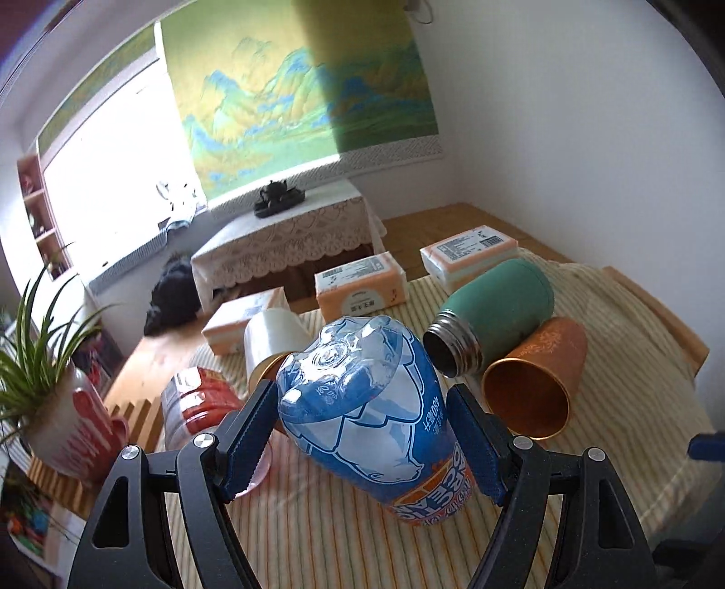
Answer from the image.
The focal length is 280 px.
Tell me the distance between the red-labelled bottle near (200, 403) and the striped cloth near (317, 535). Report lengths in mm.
Roughly 126mm
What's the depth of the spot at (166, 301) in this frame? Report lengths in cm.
Roughly 115.0cm
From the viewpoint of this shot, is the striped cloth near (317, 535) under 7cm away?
No
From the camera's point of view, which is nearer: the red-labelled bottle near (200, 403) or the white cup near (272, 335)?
The red-labelled bottle
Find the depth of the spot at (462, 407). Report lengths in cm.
Roughly 9.4cm
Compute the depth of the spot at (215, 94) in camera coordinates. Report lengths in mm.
Roughly 1058mm
